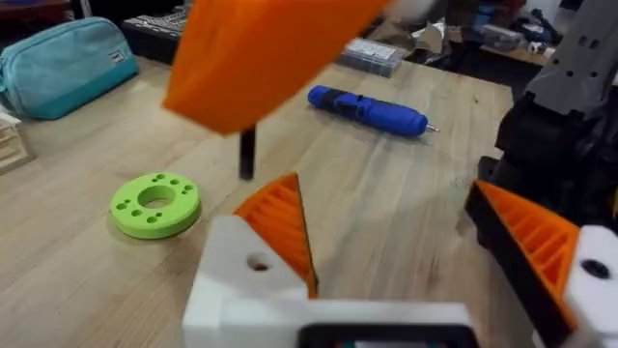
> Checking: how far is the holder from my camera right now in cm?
It's roughly 36.5 cm from the lens.
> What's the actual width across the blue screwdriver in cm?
4.3 cm wide.
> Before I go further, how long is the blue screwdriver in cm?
Maybe 22.8 cm.
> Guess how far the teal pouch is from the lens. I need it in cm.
It's about 50.8 cm away.
